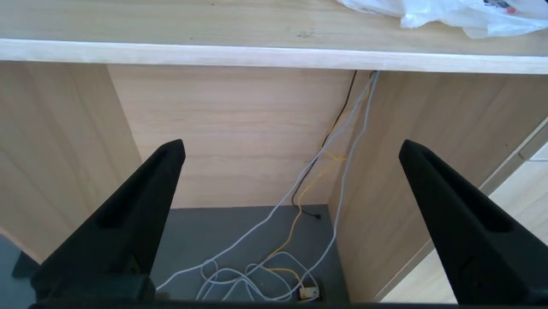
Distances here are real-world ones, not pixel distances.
1. Next, the distance between point (216, 120) and point (413, 289).
around 73.8 centimeters
2. Depth of point (19, 173) from the viewer?
around 46.0 centimeters
3. Camera-to-point (324, 243) range?
around 113.1 centimeters
